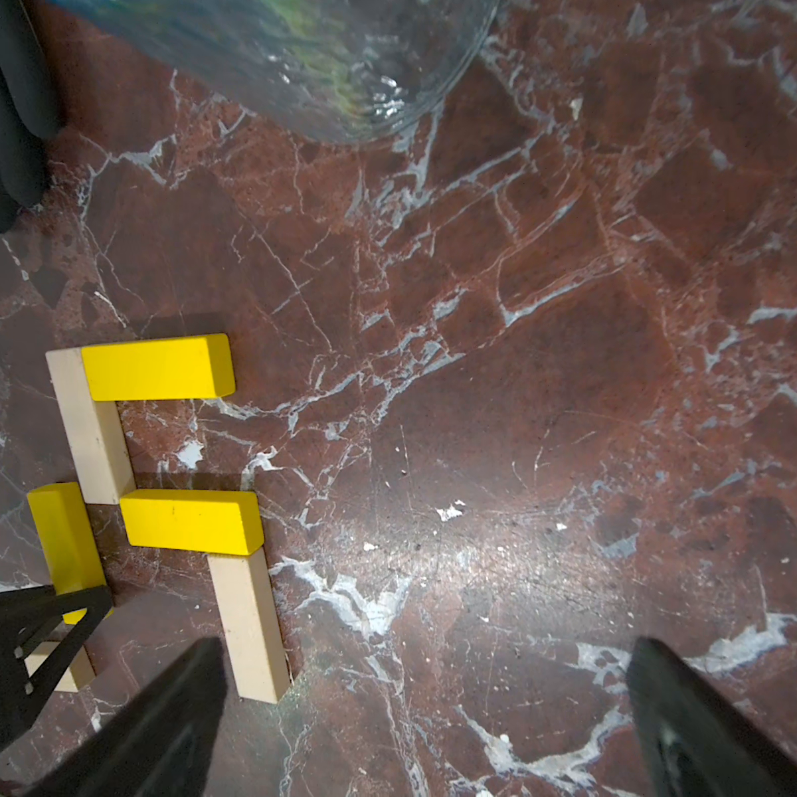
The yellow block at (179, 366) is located 20.0 centimetres from the end effector's fingertips.
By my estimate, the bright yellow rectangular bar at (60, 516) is 29.0 centimetres from the camera.
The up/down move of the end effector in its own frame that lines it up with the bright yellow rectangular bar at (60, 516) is 10.4 centimetres down.
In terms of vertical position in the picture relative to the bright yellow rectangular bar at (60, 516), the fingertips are further down.
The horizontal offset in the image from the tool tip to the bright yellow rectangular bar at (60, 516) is 23.8 centimetres to the left.
